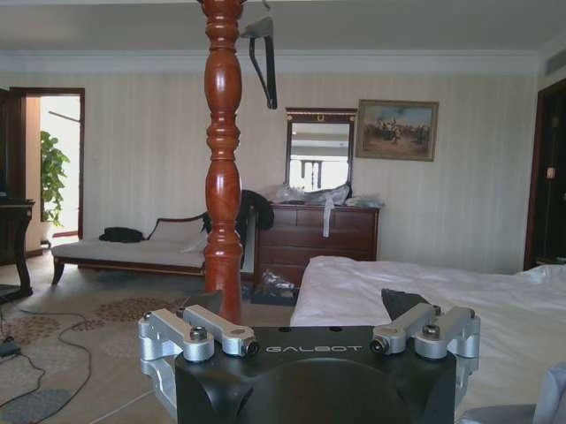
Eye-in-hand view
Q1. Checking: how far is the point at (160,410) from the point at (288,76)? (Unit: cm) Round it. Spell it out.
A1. three hundred thirty-three centimetres

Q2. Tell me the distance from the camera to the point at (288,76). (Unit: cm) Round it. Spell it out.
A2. three hundred seventy-seven centimetres

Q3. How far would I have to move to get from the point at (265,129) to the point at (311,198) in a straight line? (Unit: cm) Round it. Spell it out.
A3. one hundred centimetres

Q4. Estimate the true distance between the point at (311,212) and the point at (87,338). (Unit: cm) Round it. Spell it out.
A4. two hundred six centimetres

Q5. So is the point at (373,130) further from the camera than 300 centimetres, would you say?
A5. yes

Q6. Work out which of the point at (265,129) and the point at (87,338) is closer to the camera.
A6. the point at (87,338)

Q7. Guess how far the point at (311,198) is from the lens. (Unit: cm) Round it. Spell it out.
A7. three hundred thirty-nine centimetres

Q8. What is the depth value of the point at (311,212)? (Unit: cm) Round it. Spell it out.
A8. three hundred thirty-three centimetres

